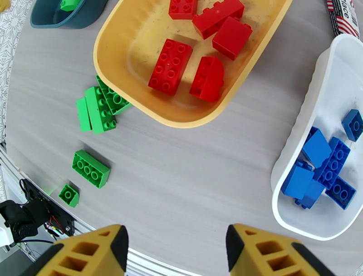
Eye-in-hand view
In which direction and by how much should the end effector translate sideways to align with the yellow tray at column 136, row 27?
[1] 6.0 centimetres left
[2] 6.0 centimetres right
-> [1] 6.0 centimetres left
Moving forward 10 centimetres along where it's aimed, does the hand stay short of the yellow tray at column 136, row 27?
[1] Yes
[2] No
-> [1] Yes
